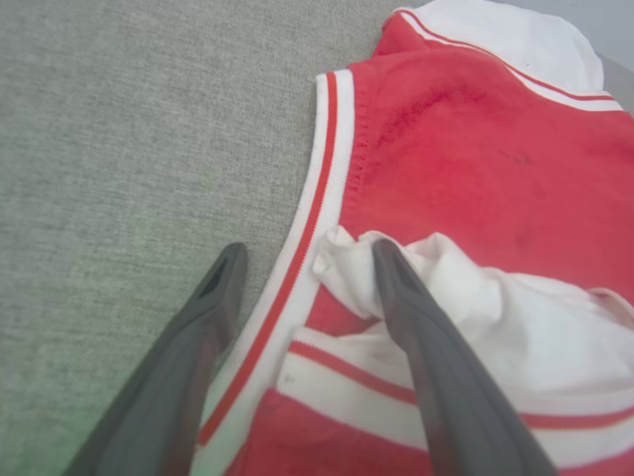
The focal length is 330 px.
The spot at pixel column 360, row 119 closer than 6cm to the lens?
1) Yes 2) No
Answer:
2) No
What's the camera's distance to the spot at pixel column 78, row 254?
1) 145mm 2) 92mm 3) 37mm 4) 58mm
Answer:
2) 92mm
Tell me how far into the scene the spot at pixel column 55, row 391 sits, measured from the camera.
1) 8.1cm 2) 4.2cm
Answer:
1) 8.1cm
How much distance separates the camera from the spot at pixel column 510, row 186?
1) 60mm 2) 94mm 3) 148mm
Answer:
3) 148mm
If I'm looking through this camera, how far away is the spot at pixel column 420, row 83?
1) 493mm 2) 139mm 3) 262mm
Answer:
2) 139mm
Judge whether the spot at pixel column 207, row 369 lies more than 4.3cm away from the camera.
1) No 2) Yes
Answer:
2) Yes
